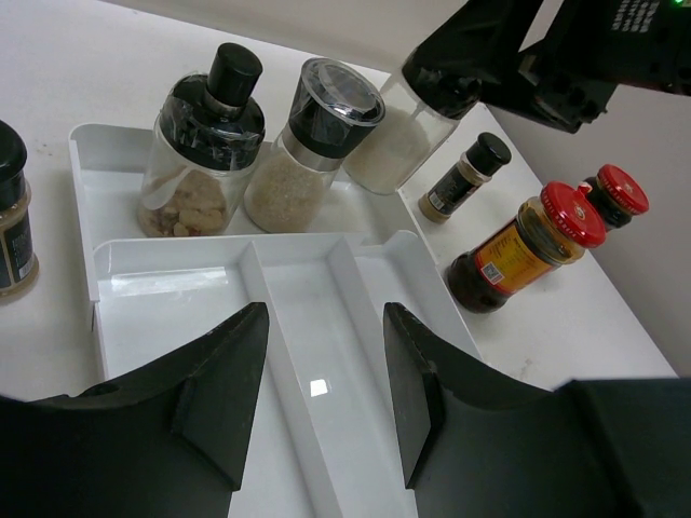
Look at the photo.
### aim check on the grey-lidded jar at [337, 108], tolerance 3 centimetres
yes

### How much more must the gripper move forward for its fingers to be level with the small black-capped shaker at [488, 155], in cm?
25.9 centimetres

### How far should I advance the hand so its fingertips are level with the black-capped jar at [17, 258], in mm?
58 millimetres

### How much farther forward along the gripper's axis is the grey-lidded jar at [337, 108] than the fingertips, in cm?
15.5 centimetres

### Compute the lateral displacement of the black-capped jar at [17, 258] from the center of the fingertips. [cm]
left by 16.2 centimetres

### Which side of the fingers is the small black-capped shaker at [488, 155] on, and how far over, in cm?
right by 15.1 centimetres

